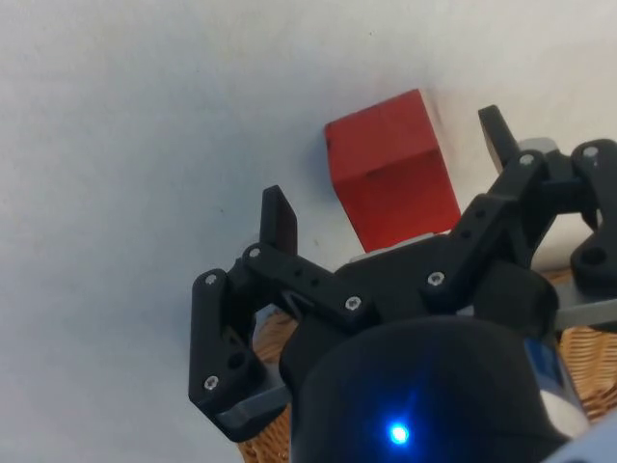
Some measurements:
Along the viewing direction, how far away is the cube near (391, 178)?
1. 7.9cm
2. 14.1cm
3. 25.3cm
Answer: 3. 25.3cm
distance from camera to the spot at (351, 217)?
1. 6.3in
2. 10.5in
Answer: 2. 10.5in
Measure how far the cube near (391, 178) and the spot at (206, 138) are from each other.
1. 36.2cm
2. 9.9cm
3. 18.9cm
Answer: 2. 9.9cm
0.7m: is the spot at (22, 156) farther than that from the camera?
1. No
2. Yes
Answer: 1. No
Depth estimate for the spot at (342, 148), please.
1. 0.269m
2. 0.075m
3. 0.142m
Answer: 1. 0.269m
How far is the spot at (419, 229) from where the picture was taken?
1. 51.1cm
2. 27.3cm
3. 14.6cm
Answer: 2. 27.3cm
